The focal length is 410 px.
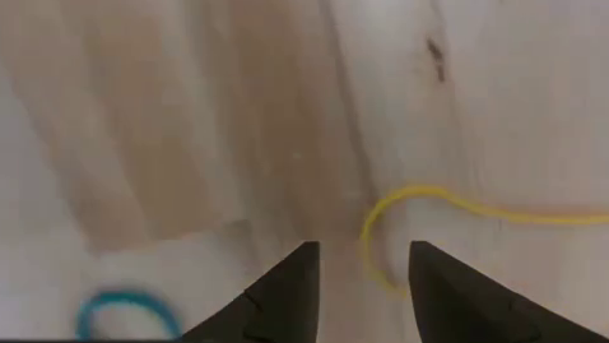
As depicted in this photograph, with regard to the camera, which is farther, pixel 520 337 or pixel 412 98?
pixel 412 98

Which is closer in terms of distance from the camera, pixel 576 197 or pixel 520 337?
pixel 520 337

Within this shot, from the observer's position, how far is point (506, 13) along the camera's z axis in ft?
0.336

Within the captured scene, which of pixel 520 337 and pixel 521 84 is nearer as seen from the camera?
pixel 520 337

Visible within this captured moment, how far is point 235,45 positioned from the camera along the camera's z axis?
102mm

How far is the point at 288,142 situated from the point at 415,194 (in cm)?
3.8

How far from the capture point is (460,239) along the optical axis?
0.119 m

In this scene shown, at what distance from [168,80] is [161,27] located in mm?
12

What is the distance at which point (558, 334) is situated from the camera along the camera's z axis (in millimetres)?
59

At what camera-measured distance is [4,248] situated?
11.4 cm

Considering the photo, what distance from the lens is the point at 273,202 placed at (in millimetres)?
114

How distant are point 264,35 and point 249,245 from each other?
0.056 meters

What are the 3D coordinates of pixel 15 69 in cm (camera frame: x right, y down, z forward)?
(-6.8, -2.4, 10.2)

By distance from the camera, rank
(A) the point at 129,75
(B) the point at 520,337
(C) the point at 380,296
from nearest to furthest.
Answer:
1. (B) the point at 520,337
2. (A) the point at 129,75
3. (C) the point at 380,296

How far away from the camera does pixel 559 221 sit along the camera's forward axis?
0.119m

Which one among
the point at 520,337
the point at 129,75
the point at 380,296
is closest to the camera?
the point at 520,337

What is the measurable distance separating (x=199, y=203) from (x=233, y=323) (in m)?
0.054

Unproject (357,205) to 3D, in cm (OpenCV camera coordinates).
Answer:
(1.5, 1.0, 11.5)

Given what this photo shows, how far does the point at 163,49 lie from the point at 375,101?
0.053 meters

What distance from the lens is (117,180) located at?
0.362 ft

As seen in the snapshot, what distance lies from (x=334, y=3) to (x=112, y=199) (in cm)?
7.6

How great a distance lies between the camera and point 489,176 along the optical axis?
11.4 centimetres

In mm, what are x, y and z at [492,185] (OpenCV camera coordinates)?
(53, 4, 115)
